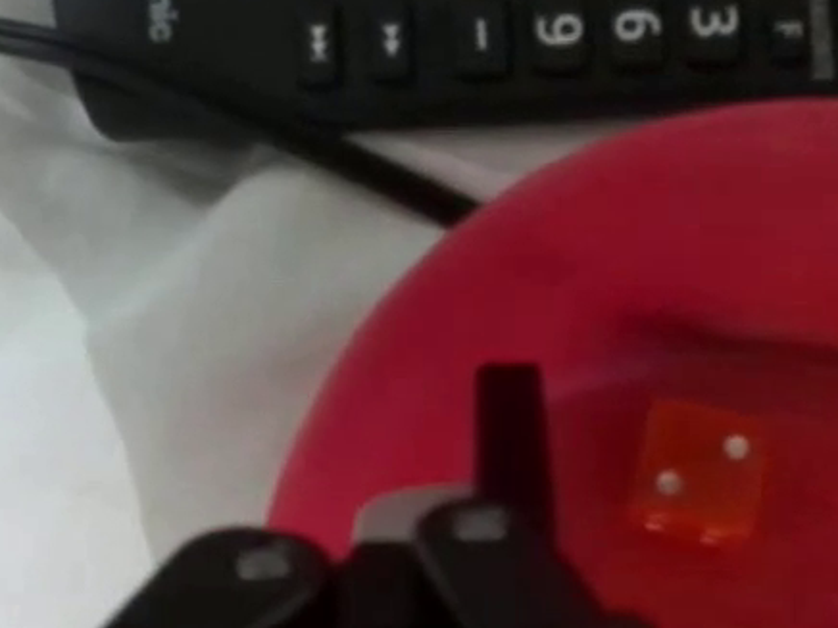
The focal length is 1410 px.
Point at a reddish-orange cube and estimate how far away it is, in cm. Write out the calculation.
Location: (706, 452)
Opposite edges: (687, 539), (715, 410)
Size in pixels = √((715 − 687)² + (539 − 410)²) = 132 px
Actual size ≈ 1.8 cm
Depth = focal length × actual size ÷ size in pixels = 1410 × 1.8 ÷ 132 = 19.2 cm
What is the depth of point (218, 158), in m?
0.20
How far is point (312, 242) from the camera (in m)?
0.20
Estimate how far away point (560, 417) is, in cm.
19.0
